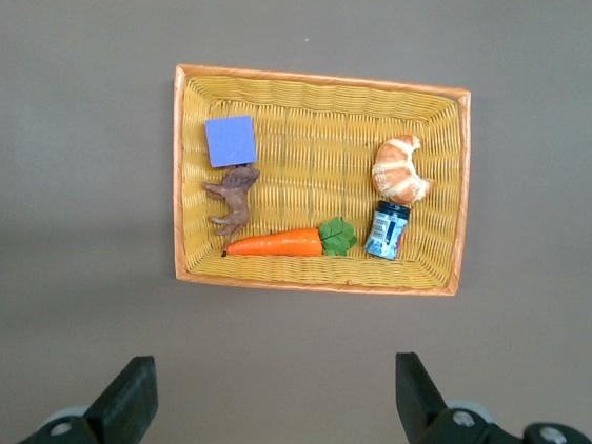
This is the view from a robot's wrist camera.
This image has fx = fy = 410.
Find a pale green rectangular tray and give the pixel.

There isn't a pale green rectangular tray in this view.

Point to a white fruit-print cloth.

I don't see any white fruit-print cloth in this image.

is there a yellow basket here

yes

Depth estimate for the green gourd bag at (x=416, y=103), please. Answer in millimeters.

I don't see any green gourd bag in this image.

